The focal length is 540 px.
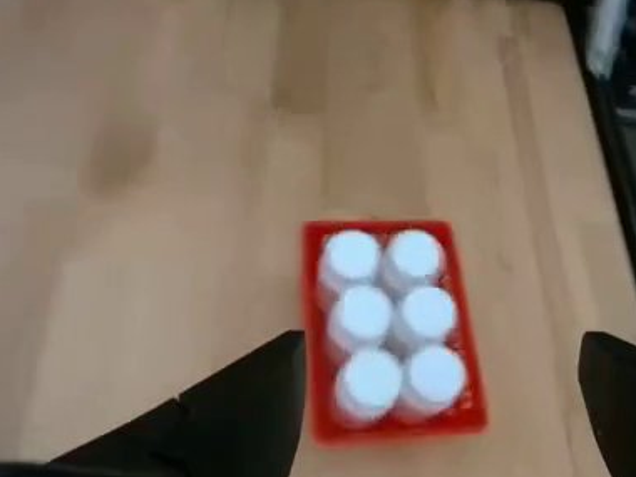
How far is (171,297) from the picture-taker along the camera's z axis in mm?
419

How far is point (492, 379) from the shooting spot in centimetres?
41.2

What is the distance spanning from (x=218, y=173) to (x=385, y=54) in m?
0.23

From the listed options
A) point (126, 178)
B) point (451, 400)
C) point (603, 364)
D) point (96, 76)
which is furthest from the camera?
point (96, 76)

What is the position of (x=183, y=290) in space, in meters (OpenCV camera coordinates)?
(-0.100, 0.040, 0.422)

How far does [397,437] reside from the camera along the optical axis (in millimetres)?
383

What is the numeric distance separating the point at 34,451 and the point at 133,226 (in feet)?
0.56

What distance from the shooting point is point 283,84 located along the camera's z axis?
1.740 ft

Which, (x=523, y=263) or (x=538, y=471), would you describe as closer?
(x=538, y=471)

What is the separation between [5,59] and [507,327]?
19.30 inches

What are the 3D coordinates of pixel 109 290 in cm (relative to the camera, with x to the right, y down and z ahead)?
(-15.2, 3.9, 41.6)

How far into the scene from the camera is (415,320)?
1.126ft

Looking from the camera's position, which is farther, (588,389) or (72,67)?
(72,67)

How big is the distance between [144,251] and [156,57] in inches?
7.94

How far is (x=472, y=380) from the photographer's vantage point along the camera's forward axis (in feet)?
1.20

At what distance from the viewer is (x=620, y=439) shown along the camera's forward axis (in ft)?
0.26

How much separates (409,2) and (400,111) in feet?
0.54

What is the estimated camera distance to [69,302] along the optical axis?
40.9 centimetres

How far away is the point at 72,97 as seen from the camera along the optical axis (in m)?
0.50

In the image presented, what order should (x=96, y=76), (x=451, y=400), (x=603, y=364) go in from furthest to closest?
1. (x=96, y=76)
2. (x=451, y=400)
3. (x=603, y=364)

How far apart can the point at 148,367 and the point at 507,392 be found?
27.0 cm

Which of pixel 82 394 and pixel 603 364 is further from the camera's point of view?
pixel 82 394

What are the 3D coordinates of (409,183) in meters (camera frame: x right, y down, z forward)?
(0.084, -0.050, 0.493)
